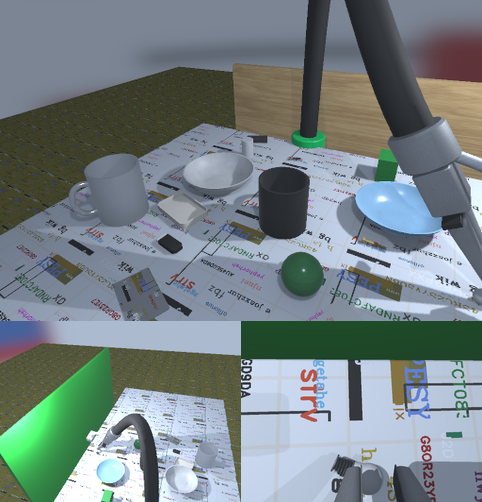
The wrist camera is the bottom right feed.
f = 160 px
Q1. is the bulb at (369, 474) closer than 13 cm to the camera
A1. Yes

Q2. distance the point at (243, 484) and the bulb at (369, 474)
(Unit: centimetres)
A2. 8.4 cm

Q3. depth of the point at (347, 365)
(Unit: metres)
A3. 0.126 m

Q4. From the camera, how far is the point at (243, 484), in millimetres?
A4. 109 mm

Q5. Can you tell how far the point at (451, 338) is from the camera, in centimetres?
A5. 34.5 cm

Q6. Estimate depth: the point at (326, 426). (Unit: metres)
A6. 0.119 m

